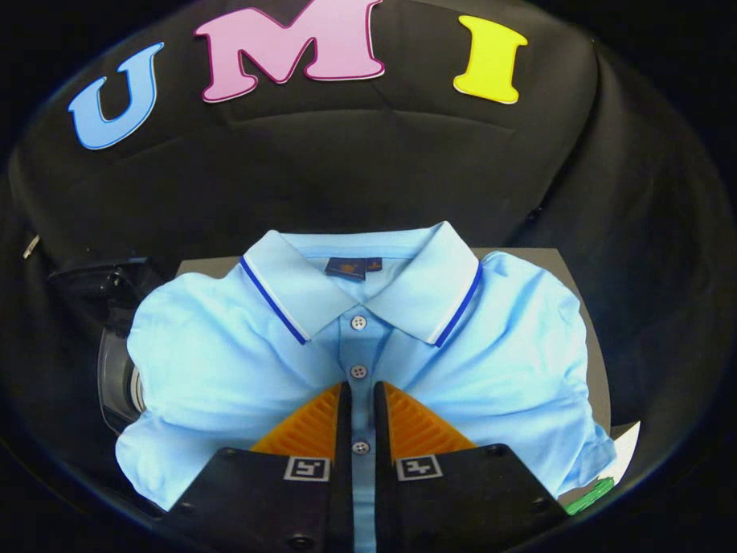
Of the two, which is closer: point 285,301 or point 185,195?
point 285,301

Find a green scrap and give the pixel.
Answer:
(588, 497)

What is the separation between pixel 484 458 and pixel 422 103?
22.83 inches

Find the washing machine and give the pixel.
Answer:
(115, 379)

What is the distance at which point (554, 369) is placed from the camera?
0.134 metres

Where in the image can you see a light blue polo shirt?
(502,363)

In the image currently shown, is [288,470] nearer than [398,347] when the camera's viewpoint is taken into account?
Yes

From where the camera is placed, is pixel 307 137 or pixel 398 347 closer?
pixel 398 347

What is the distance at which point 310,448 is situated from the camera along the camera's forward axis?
0.075m

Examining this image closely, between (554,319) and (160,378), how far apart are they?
0.281m

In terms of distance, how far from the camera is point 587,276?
20.51 inches

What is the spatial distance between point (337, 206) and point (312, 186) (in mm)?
89

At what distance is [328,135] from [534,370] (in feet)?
1.819

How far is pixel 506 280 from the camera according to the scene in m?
0.176

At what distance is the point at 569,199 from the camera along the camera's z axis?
521mm

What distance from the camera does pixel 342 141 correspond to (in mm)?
482

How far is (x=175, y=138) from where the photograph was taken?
377mm

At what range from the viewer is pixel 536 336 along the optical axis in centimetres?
14.7

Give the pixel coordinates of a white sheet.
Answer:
[625,452]

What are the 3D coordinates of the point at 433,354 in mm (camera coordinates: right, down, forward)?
(39, 53, 147)

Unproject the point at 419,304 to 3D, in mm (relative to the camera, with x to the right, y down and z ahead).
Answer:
(32, 20, 162)

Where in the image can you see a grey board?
(598, 368)
